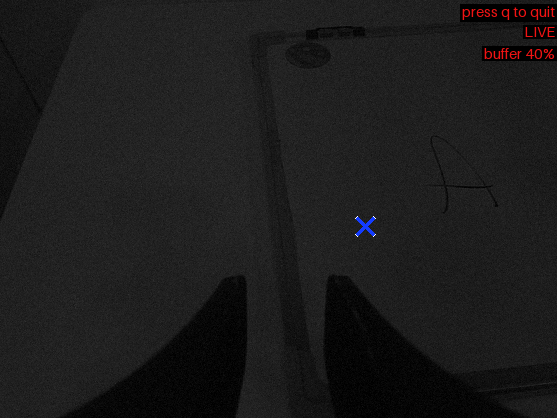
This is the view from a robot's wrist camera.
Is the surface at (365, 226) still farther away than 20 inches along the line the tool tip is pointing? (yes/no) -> no
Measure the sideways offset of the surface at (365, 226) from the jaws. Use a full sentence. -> The TCP must translate sideways to align with the surface at (365, 226), by 2.8 inches to the right.
